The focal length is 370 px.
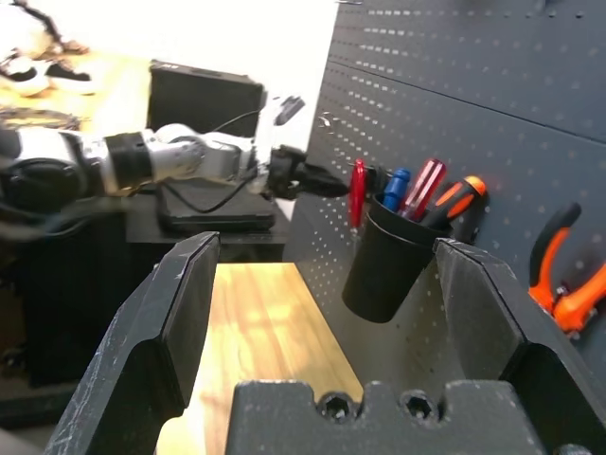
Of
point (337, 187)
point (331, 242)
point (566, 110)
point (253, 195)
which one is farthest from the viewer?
point (253, 195)

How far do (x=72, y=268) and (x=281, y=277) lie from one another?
1.656ft

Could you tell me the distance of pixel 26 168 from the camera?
351 millimetres

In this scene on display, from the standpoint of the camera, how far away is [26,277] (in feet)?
2.848

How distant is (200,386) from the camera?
19.88 inches

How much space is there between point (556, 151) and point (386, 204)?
0.152 meters

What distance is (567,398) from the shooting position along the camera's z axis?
69 millimetres

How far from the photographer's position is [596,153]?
27.5cm

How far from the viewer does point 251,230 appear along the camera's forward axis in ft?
3.704

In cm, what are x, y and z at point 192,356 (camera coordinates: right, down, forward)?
(-2.7, 3.3, 9.7)

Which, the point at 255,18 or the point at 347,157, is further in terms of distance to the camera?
the point at 255,18

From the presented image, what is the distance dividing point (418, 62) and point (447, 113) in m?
0.094

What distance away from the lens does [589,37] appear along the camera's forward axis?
28.5cm

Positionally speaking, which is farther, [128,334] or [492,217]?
[492,217]

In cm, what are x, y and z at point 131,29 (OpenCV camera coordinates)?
(-80.3, -96.8, 179.9)

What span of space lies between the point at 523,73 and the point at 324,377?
466 millimetres

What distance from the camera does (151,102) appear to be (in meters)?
1.410

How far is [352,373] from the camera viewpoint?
1.931 ft

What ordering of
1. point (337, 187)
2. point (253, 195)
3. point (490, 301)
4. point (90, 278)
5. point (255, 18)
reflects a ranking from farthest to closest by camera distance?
1. point (255, 18)
2. point (253, 195)
3. point (90, 278)
4. point (337, 187)
5. point (490, 301)

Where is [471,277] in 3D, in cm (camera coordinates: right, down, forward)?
(4.8, 1.3, 10.1)

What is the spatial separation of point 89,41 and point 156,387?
85.36 inches

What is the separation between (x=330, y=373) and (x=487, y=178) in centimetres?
37.2

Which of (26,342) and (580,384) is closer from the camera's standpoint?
(580,384)
